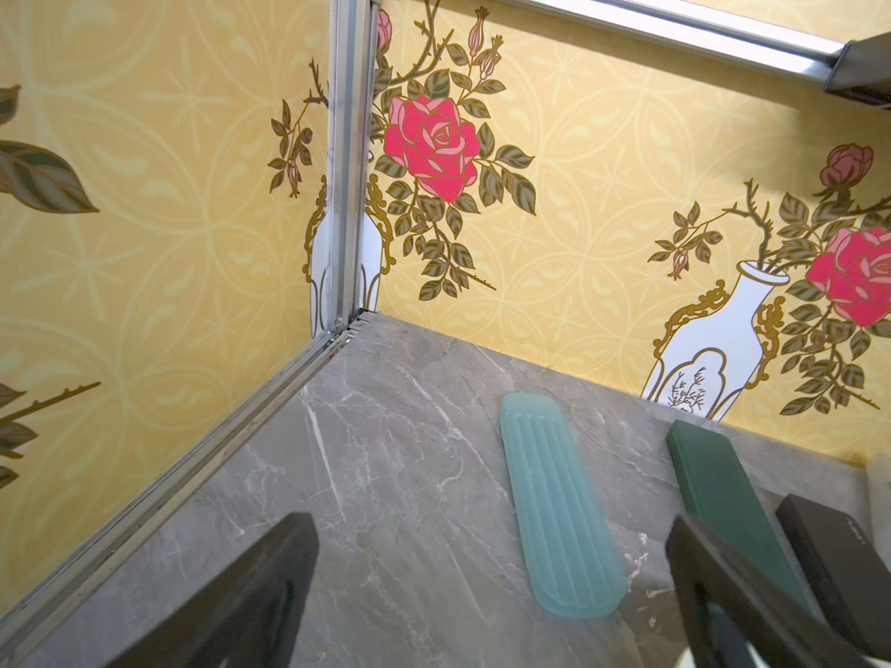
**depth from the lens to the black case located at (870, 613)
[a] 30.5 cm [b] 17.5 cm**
[a] 30.5 cm

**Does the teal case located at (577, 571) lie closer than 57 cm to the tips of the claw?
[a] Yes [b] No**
[a] Yes

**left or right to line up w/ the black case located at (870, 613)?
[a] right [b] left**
[a] right

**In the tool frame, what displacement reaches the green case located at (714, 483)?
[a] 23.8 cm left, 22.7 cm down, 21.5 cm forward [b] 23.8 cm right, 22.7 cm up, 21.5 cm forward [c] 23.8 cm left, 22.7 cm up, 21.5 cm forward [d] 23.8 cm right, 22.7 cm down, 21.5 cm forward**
[d] 23.8 cm right, 22.7 cm down, 21.5 cm forward

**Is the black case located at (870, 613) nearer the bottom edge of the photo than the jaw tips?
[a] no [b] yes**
[b] yes

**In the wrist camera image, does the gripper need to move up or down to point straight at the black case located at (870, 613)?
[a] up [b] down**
[b] down

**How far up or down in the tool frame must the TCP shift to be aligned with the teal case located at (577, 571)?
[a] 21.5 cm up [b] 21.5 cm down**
[b] 21.5 cm down

